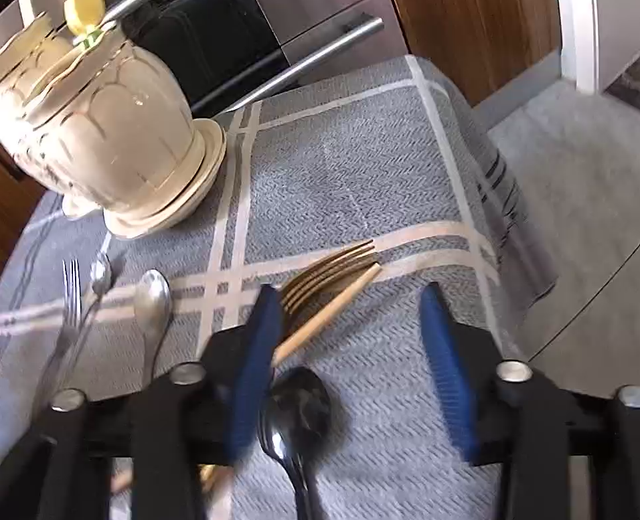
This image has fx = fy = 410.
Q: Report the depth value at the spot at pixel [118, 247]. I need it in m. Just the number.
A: 0.263
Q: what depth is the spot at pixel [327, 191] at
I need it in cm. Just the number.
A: 20.6
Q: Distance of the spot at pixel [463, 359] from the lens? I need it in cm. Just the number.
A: 8.8
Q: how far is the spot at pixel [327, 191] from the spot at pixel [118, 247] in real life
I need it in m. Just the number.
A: 0.157
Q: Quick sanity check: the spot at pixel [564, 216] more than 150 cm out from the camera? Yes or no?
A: No.
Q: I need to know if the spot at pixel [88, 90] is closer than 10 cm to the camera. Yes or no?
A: No.
